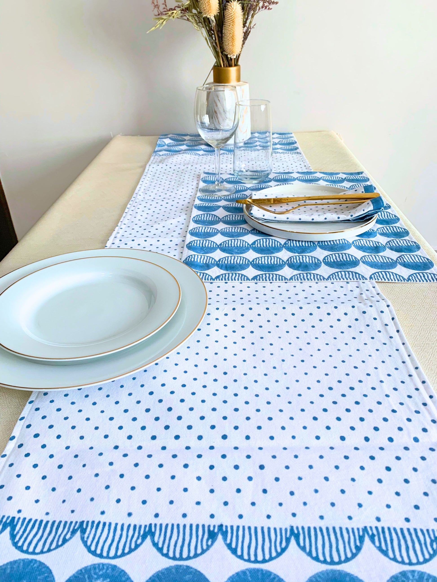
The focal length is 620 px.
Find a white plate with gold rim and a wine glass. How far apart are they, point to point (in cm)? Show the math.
White plate with gold rim: at (310, 229), depth ≈ 89.4 cm
Wine glass: at (216, 126), depth ≈ 97.9 cm
Offset in the image plane ≈ 21.8 cm
Depth offset = 97.9 − 89.4 = 8.5 cm
Total distance = √(offset in the image plane² + depth offset²) = √(21.8² + 8.5²) = 23.4 cm
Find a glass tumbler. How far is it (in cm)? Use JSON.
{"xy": [253, 141], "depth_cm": 102.8}
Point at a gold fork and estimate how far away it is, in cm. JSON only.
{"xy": [301, 199], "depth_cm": 93.8}
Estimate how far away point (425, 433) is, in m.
0.603
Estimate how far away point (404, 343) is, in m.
0.691
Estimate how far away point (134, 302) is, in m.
0.731
